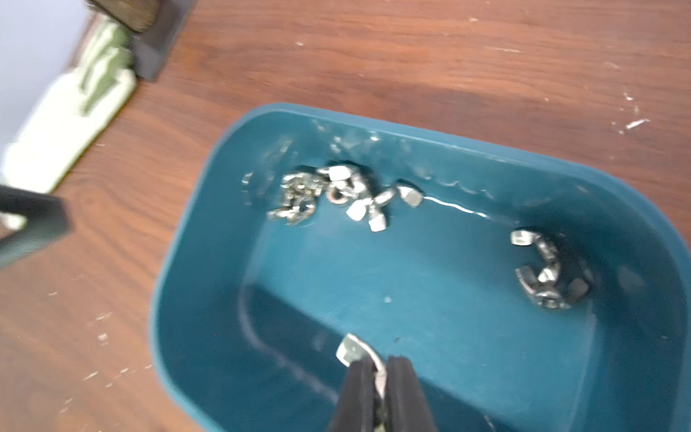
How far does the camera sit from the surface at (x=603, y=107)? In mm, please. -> 173mm
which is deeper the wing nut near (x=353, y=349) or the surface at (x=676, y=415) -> the wing nut near (x=353, y=349)
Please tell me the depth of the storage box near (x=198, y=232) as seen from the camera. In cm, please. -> 21cm
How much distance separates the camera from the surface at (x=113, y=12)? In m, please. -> 0.37m
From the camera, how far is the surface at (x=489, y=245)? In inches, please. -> 7in
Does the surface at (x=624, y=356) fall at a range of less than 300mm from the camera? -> yes
